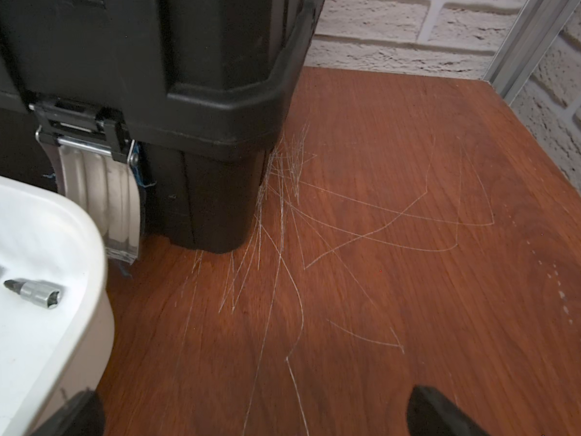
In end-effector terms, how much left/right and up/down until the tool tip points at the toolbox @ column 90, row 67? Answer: Left: 64 mm; up: 82 mm
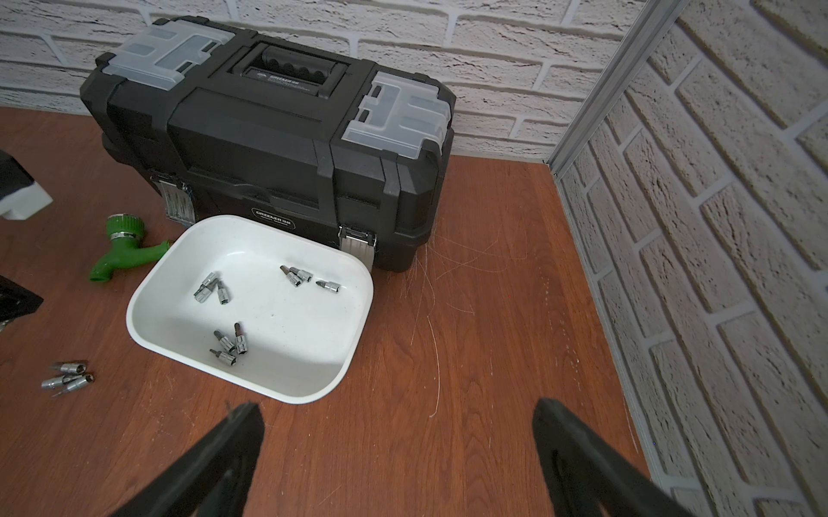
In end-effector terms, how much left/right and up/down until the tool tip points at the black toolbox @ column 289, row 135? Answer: Left: 115 mm; up: 57 mm
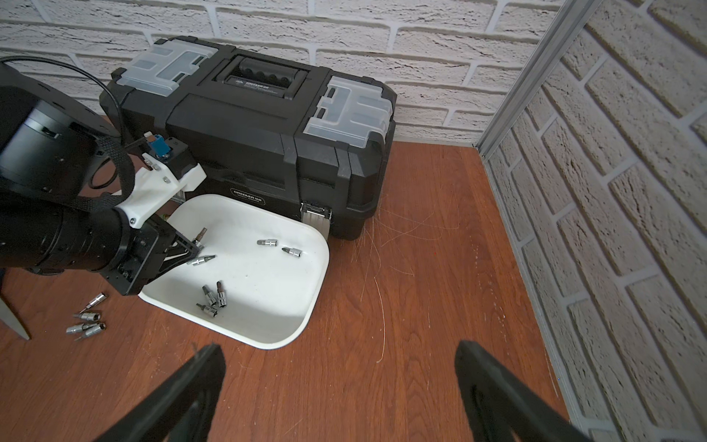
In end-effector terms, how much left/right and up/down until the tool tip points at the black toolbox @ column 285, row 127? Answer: Left: 73 mm; up: 42 mm
